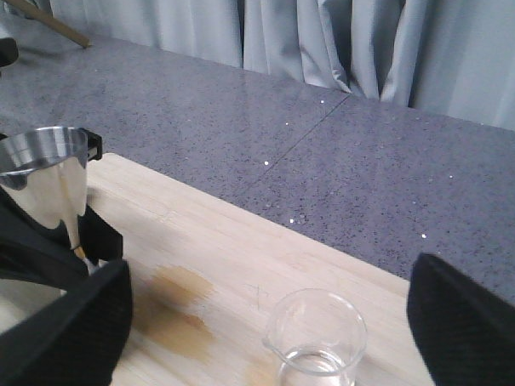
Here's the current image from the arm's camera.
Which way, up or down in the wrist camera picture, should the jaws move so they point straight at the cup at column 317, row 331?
down
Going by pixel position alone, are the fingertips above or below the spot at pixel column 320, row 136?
below
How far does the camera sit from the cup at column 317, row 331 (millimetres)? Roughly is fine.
~235 millimeters
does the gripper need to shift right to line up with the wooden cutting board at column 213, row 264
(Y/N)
N
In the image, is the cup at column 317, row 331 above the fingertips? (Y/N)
N
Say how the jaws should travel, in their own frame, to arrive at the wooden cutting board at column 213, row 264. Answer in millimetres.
left: 47 millimeters / down: 110 millimeters / forward: 181 millimeters
